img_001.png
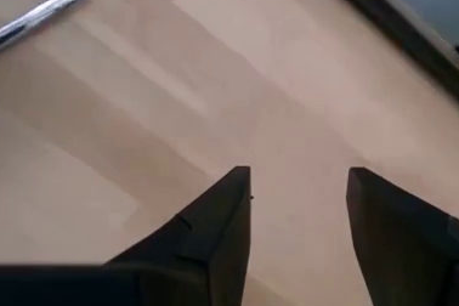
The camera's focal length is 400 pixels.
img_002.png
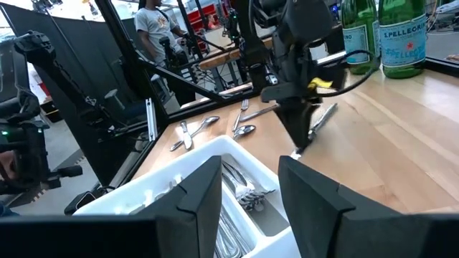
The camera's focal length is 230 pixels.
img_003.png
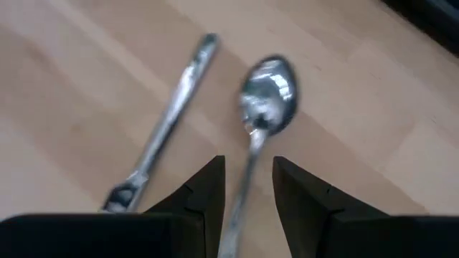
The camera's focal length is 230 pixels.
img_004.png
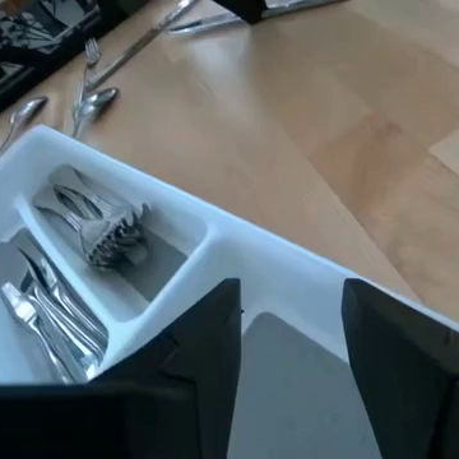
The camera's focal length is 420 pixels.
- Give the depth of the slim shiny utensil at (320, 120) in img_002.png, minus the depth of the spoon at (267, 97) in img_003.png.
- 32.3 centimeters
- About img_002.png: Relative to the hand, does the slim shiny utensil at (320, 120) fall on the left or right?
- right
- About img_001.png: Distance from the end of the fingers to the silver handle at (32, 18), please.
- ~27.9 centimeters
